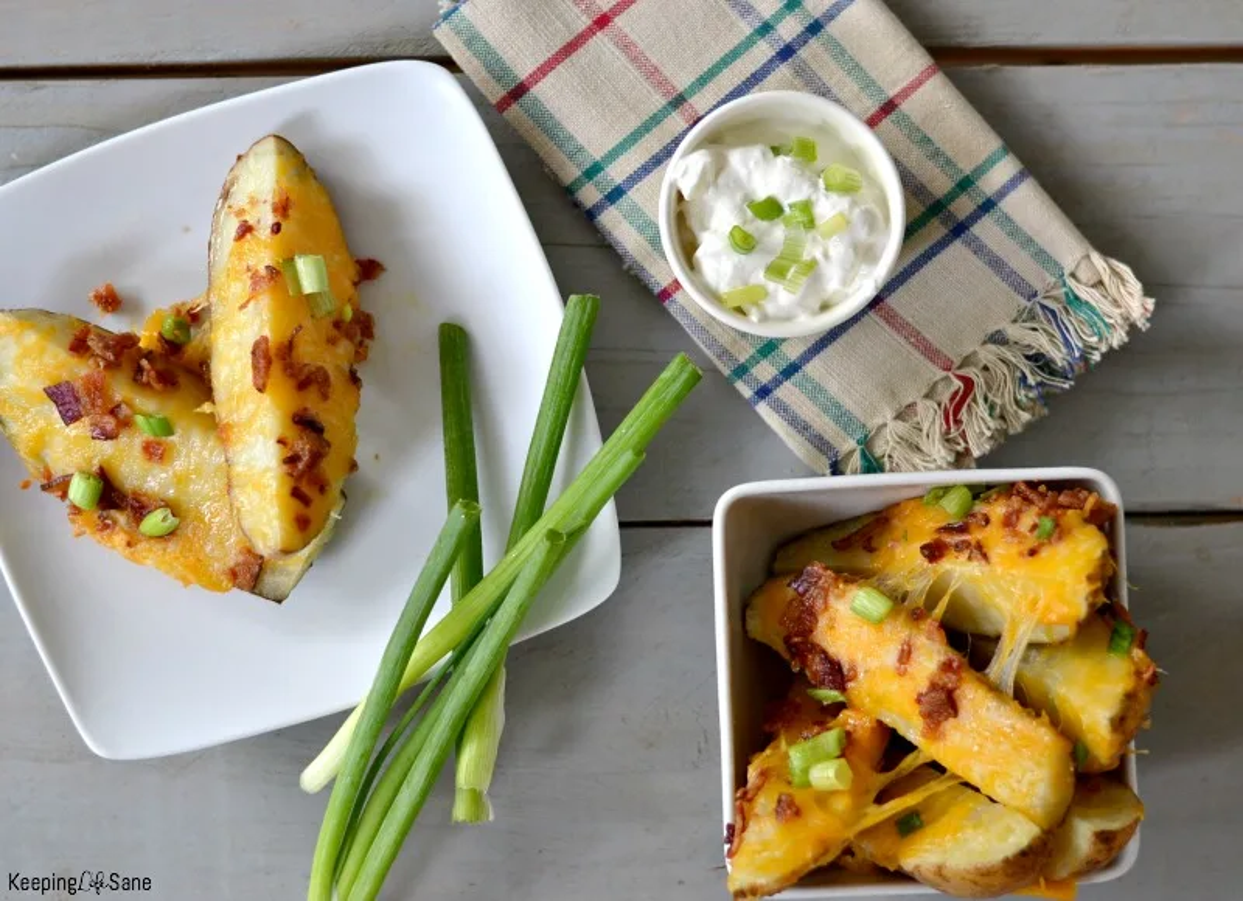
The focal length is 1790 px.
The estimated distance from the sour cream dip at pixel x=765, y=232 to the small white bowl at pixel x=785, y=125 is 4.5 cm.
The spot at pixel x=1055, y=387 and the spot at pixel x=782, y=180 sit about 12.7 cm from each other.
